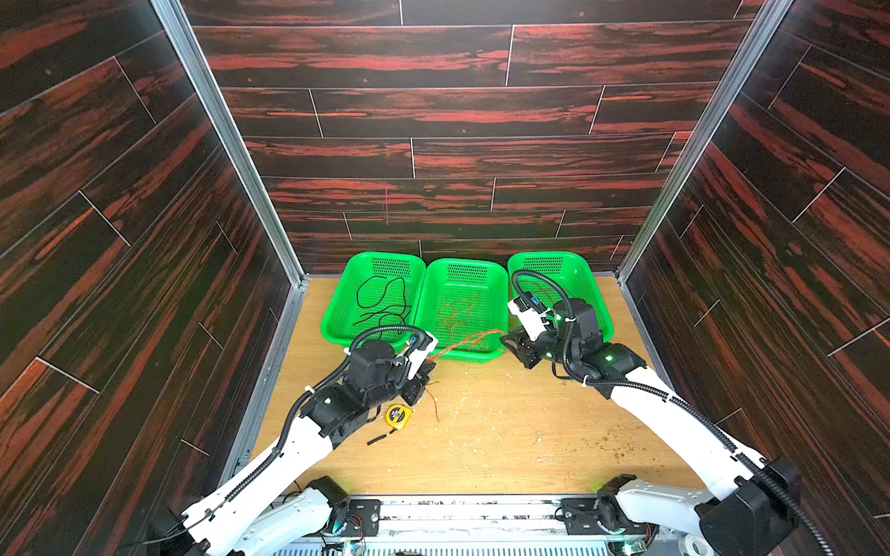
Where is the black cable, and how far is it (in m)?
(382, 311), 1.120 m
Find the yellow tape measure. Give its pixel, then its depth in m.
(398, 416), 0.885 m
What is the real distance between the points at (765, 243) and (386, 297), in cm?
97.5
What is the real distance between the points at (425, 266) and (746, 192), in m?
0.824
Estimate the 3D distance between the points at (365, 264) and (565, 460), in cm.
84.1
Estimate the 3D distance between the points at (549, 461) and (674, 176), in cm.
83.5
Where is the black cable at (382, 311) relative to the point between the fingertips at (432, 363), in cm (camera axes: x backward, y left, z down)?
-37.6, 17.8, -11.3
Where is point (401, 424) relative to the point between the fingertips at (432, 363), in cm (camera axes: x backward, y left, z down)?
-13.5, 8.5, 17.7
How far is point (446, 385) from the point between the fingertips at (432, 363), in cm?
24.0
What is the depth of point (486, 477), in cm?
81.4
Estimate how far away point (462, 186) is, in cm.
97.3
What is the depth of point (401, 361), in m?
0.663
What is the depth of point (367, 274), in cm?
119.3
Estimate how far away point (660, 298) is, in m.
1.045
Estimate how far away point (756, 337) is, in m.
0.721
